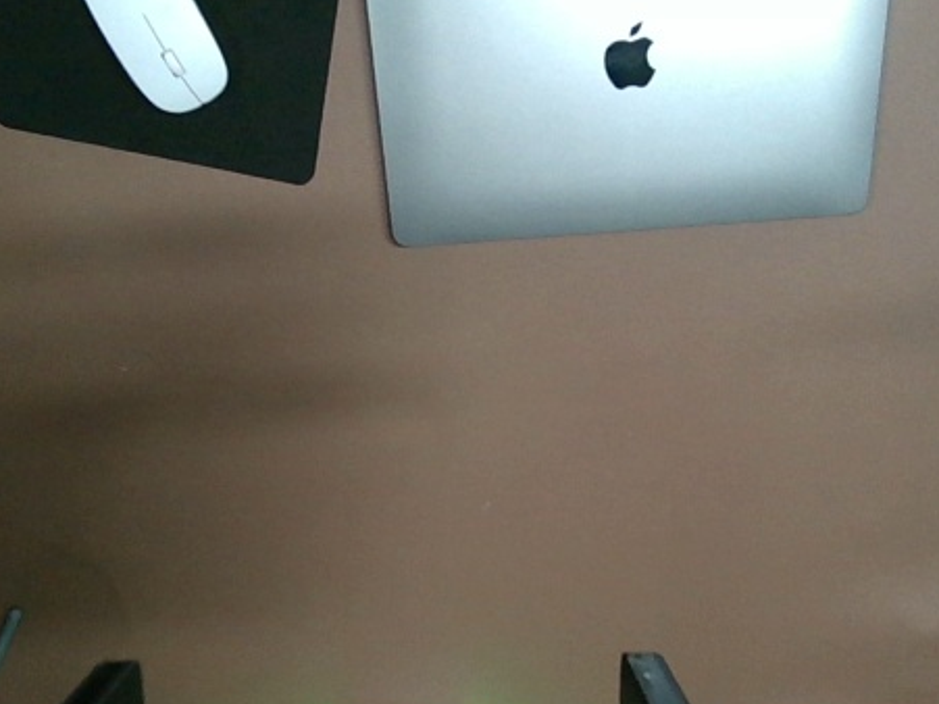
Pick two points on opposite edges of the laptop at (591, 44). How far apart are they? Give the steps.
Physical span: about 30.3 cm
Edge pixels: (374, 61), (885, 22)
Span in pixels = sqrt((885 - 374)^2 + (61 - 22)^2) = 512 px
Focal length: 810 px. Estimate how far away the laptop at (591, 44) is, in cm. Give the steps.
Depth = focal length * physical span / span in pixels = 810 * 30.3 / 512 = 47.9 cm
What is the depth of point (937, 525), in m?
0.600
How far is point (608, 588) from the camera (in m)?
0.627
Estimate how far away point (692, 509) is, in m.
0.599
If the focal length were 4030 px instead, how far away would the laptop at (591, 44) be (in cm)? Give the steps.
Depth = focal length * physical span / span in pixels = 4030 * 30.3 / 512 = 238.5 cm
